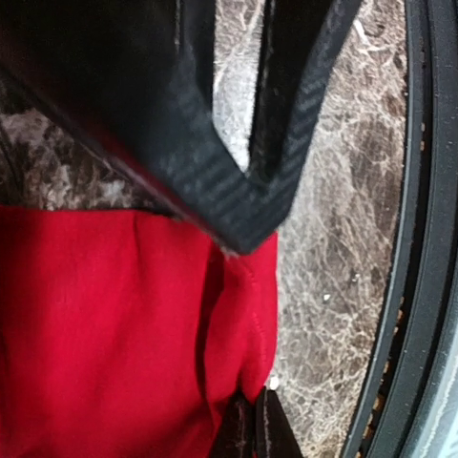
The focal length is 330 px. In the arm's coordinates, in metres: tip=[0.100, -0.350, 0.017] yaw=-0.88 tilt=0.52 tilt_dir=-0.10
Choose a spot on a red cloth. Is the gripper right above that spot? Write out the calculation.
Red cloth: pixel (107, 331)
Where the gripper would land: (243, 387)
Error right in the image ≈ -0.040 m
Error up in the image ≈ 0.027 m
Image right, in the arm's axes = (cos(yaw), sin(yaw)) = (cos(-0.88), sin(-0.88)) = (0.637, -0.771)
Image up, in the arm's axes = (-sin(yaw), cos(yaw)) = (0.771, 0.637)
Move = error right · image right + error up · image up = -0.040 · (0.637, -0.771) + 0.027 · (0.771, 0.637) = (-0.005, 0.048) m
Target = tip + move = (0.100, -0.350) + (-0.005, 0.048) = (0.095, -0.302) m
Distance to move = √((-0.005)² + 0.048²) = 0.048 m
Lined up (within 0.02 m)? 0.048 ≥ 0.02, so no
